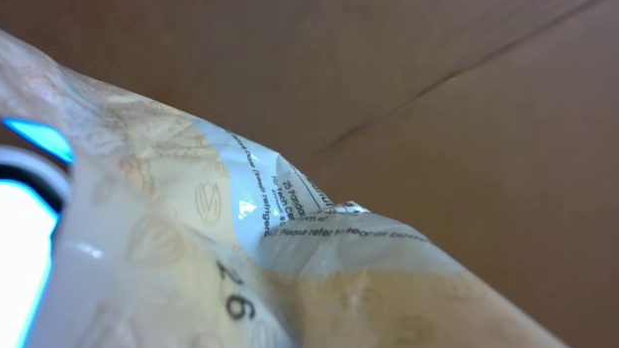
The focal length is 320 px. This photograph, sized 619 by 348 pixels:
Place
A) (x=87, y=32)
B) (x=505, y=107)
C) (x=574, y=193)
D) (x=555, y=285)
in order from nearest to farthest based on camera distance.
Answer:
(x=87, y=32) → (x=505, y=107) → (x=574, y=193) → (x=555, y=285)

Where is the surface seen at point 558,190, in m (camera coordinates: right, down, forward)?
(0.160, 0.010, 0.205)

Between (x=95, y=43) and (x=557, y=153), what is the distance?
0.27m

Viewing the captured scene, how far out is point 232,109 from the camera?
0.17 meters

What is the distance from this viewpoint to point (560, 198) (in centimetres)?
20.8

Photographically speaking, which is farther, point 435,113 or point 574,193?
point 574,193

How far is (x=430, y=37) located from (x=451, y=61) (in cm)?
1.8

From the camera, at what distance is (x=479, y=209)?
0.21 m

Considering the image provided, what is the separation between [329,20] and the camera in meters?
0.16

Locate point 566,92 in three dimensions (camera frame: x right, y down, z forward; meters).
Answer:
(0.145, -0.046, 0.180)

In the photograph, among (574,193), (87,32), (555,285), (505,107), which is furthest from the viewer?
(555,285)

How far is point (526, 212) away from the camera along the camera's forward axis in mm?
210

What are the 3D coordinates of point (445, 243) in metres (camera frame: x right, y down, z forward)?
(0.092, 0.047, 0.217)

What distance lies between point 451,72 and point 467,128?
3.4 cm

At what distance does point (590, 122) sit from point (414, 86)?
0.363 feet

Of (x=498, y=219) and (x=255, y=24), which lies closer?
(x=255, y=24)

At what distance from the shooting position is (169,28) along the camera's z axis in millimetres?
157

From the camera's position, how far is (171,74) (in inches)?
6.53

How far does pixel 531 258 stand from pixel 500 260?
0.02m

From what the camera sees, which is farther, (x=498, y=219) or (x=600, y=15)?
(x=498, y=219)

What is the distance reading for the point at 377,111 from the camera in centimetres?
17.9

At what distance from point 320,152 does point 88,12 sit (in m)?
0.14

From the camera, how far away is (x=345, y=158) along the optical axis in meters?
0.19
